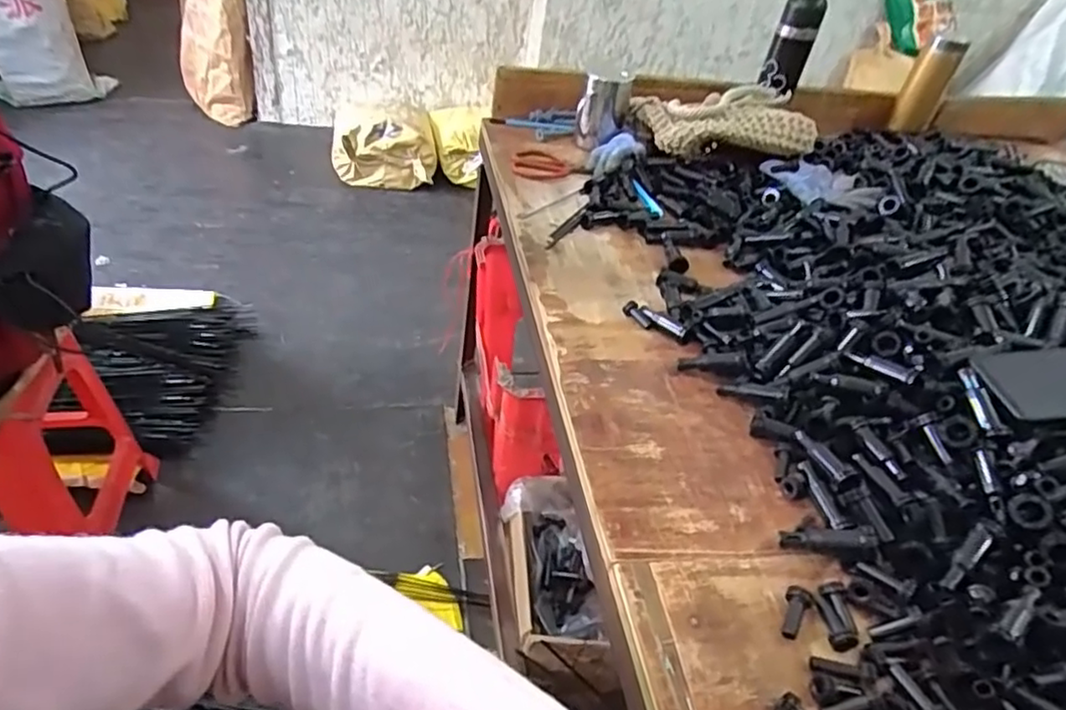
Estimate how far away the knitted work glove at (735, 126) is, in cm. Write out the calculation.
Opposite edges: (632, 122), (814, 120)
Real size ≈ 28.3 cm
Size in the image = √((814 − 632)² + (122 − 120)²) = 182 px
Focal length ≈ 660 px
Distance from the camera = focal length × real size ÷ size in the image = 660 × 28.3 ÷ 182 = 102.6 cm
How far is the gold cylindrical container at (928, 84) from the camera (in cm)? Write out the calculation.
Opposite edges: (949, 37), (901, 132)
Real size ≈ 18.9 cm
Size in the image = √((949 − 901)² + (132 − 37)²) = 106 px
Distance from the camera = focal length × real size ÷ size in the image = 660 × 18.9 ÷ 106 = 117.7 cm
